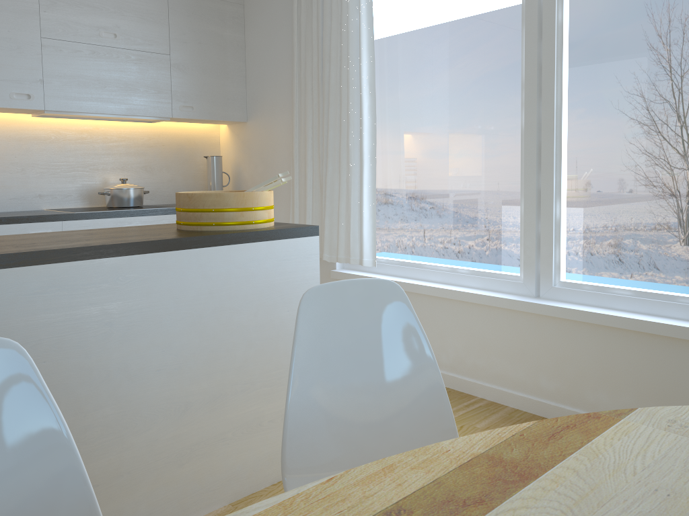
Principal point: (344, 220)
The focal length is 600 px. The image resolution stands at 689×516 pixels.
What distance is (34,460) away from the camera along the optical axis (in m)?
0.94

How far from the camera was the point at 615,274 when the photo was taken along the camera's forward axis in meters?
2.60

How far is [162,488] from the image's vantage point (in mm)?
1909

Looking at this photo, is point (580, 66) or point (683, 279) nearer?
point (683, 279)

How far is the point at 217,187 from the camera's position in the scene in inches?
175

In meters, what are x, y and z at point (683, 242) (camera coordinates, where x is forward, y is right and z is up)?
(2.39, 1.36, -0.09)

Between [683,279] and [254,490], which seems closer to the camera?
[254,490]

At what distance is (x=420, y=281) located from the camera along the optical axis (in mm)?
3335

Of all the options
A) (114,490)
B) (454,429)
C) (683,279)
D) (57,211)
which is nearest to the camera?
(454,429)

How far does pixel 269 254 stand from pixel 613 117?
1591 mm

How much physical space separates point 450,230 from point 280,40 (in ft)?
6.01

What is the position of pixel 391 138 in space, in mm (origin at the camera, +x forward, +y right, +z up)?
(3505, 279, 482)

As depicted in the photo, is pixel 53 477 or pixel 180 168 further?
pixel 180 168

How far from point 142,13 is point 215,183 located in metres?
1.26

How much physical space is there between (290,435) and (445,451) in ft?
1.48

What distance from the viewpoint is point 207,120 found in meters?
4.25

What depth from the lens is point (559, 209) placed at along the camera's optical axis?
275cm

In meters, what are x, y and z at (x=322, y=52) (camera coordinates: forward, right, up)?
(3.67, -0.13, 1.03)

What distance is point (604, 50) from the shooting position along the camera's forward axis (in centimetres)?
257

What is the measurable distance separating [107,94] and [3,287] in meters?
2.42

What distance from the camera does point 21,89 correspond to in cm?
338

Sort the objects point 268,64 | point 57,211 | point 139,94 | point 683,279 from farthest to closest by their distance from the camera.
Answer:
point 268,64 > point 139,94 > point 57,211 > point 683,279

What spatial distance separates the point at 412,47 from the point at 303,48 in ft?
2.62
